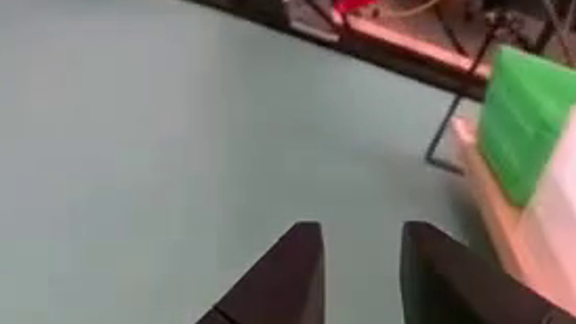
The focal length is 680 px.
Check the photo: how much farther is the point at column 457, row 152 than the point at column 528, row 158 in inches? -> 3.2
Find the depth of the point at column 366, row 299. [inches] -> 14.7
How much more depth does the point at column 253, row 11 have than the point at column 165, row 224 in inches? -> 11.6
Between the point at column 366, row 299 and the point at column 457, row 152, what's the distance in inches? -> 7.2
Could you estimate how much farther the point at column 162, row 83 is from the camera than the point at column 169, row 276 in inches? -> 6.7
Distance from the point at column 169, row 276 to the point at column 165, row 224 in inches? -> 1.6
